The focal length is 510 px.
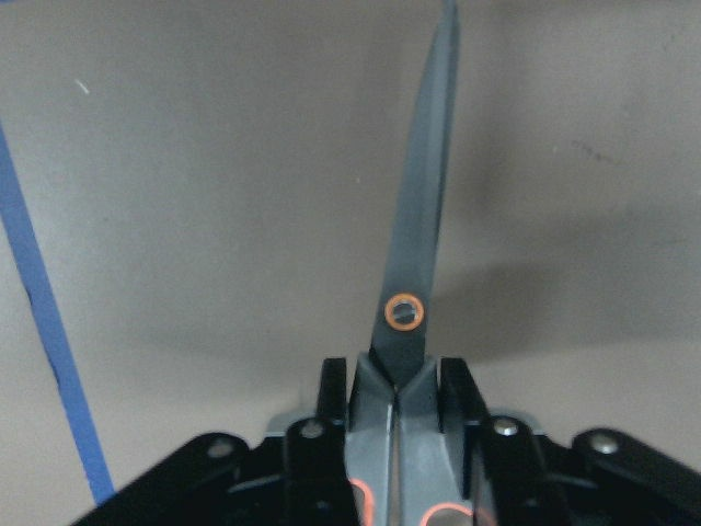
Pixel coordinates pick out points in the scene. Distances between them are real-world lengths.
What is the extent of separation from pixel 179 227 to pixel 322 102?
62 millimetres

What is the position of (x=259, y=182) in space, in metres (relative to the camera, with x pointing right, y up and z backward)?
(-0.032, 0.025, -0.163)

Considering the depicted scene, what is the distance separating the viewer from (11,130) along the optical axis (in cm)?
16.3

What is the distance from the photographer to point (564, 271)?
166mm

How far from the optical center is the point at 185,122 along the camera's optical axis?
15.9cm

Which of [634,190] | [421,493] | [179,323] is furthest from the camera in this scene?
[179,323]

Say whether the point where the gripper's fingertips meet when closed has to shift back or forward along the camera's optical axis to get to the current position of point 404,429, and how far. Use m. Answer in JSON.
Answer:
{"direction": "back", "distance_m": 0.022}

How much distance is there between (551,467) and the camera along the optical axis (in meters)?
0.100

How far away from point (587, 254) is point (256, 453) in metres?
0.118

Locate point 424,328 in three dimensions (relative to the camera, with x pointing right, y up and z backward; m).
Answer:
(0.018, -0.018, -0.139)

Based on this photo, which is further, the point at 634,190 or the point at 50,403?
the point at 50,403

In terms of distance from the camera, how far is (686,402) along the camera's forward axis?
178 mm

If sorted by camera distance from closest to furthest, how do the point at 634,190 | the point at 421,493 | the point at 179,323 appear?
the point at 421,493
the point at 634,190
the point at 179,323

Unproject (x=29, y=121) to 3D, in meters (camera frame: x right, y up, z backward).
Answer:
(-0.105, 0.045, -0.162)

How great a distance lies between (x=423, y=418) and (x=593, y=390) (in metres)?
0.077

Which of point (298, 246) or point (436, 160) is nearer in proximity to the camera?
point (436, 160)

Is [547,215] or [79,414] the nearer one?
[547,215]

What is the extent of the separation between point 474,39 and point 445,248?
62 mm

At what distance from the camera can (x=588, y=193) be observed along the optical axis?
0.521 feet

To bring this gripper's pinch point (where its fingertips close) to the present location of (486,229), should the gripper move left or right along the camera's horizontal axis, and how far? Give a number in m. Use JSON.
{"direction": "right", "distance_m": 0.029}

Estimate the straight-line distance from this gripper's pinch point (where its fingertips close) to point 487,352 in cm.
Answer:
3.7

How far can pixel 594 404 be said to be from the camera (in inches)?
7.10

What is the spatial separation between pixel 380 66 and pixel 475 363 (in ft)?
0.335

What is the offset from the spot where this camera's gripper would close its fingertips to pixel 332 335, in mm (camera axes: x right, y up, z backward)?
(-21, 13, -19)

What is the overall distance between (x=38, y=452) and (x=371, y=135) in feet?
0.580

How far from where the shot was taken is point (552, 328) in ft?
0.566

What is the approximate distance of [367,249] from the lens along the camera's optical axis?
16.8 cm
